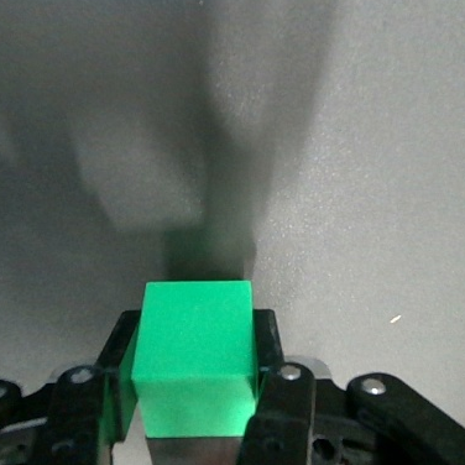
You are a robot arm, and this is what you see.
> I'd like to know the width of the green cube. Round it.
I'd put it at 3 cm.
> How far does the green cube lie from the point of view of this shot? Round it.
12 cm or so.
